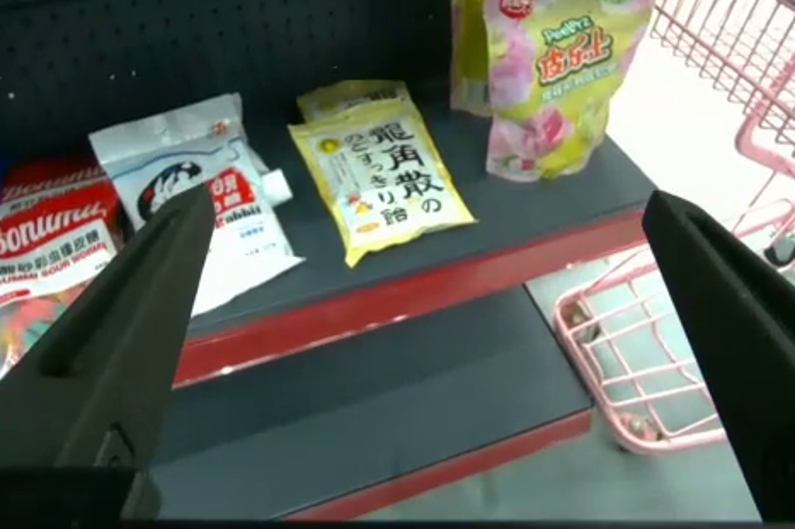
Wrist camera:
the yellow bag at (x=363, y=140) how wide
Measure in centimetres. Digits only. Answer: 13.2
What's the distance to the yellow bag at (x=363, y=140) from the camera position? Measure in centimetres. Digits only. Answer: 58.5
